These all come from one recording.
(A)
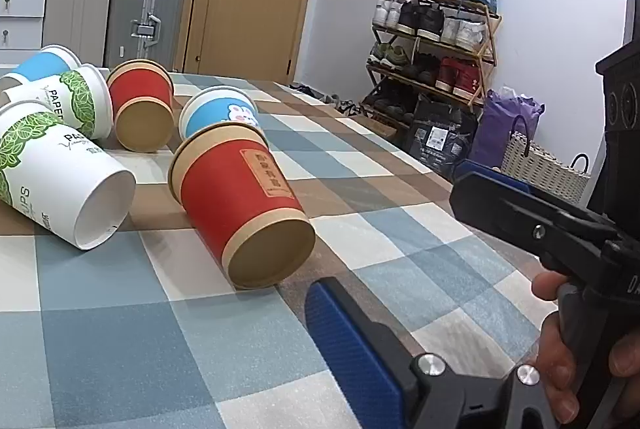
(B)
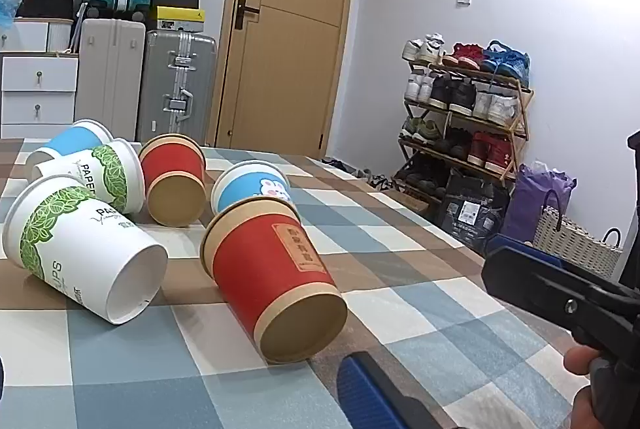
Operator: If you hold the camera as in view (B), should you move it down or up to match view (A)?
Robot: down
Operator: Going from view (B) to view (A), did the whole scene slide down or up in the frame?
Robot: up
